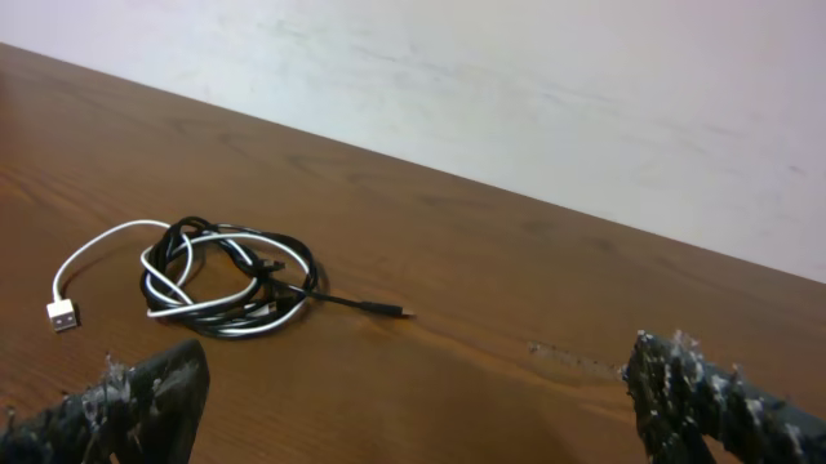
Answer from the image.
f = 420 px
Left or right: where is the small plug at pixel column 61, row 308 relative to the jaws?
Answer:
left
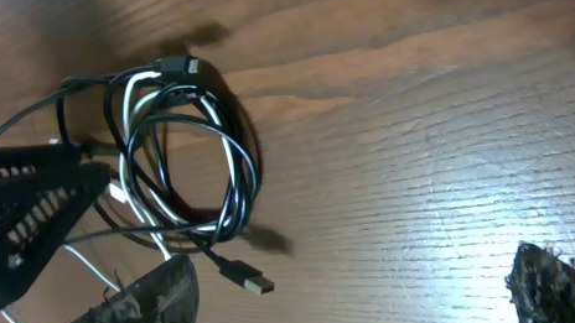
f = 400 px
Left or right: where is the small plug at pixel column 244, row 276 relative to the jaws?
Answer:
left
